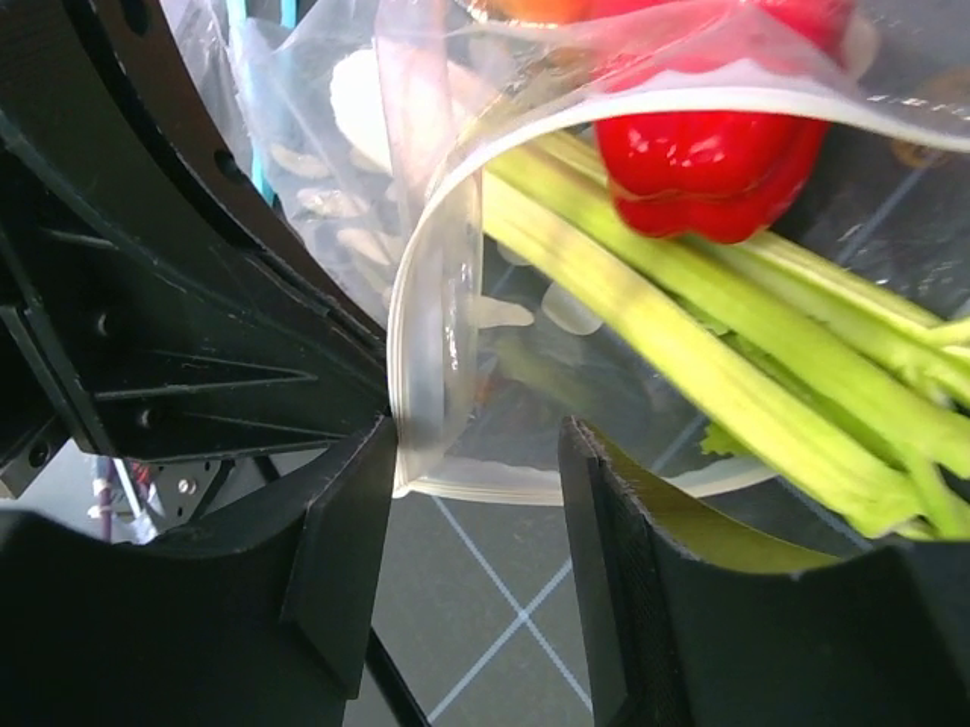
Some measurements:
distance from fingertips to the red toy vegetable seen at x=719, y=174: 8.8 centimeters
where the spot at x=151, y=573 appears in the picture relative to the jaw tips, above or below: below
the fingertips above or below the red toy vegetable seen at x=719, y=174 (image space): below
